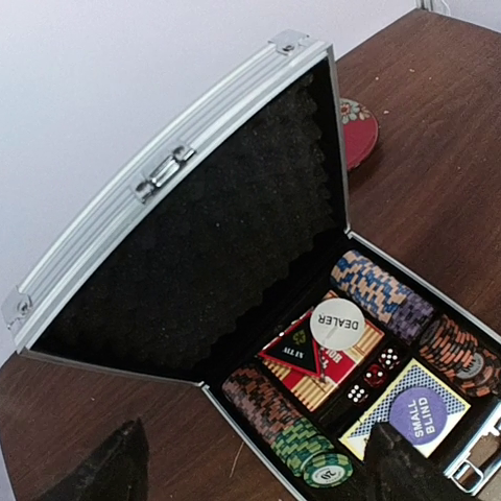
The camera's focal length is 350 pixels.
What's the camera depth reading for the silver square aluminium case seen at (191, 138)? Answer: Somewhere near 0.140 meters.
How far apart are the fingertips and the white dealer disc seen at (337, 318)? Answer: approx 0.212 meters
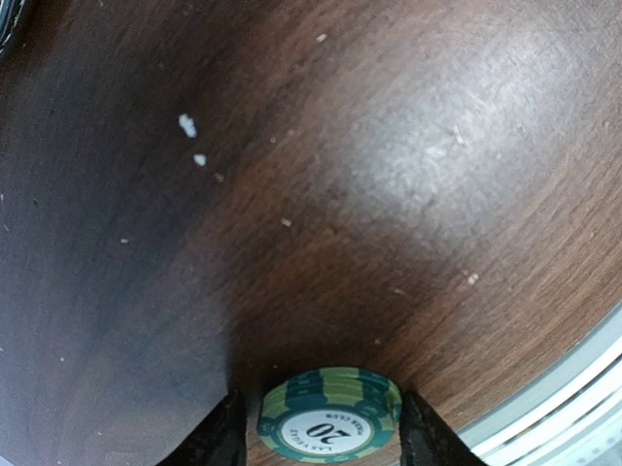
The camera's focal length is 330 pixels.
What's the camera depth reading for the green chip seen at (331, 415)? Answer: Somewhere near 0.079 meters.
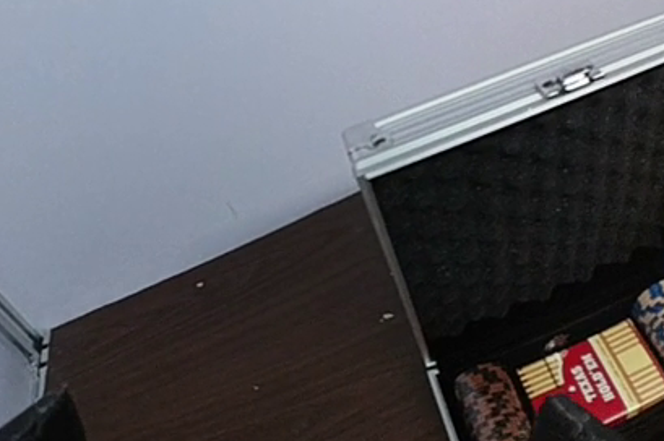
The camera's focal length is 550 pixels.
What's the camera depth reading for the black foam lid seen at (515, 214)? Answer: Somewhere near 0.284 meters.
